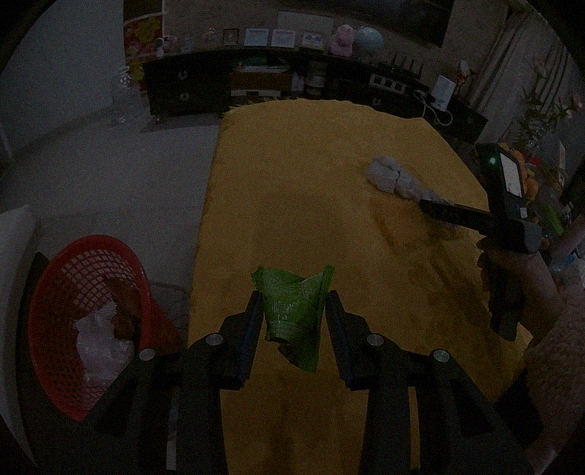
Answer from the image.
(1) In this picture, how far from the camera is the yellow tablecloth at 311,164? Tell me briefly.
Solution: 31.8 cm or so.
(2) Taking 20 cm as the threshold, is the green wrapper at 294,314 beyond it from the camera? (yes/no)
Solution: no
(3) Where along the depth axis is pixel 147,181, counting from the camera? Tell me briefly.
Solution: Somewhere near 80.5 cm.
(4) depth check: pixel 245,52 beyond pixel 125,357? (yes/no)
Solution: yes
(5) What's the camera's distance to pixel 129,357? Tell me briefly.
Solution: Roughly 18.5 cm from the viewpoint.
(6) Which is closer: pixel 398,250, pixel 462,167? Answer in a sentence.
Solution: Pixel 398,250 is nearer the lens.
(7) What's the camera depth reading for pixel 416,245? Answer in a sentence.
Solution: Pixel 416,245 sits about 25.8 cm away.
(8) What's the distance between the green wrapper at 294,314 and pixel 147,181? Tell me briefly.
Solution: Approximately 98.7 cm.
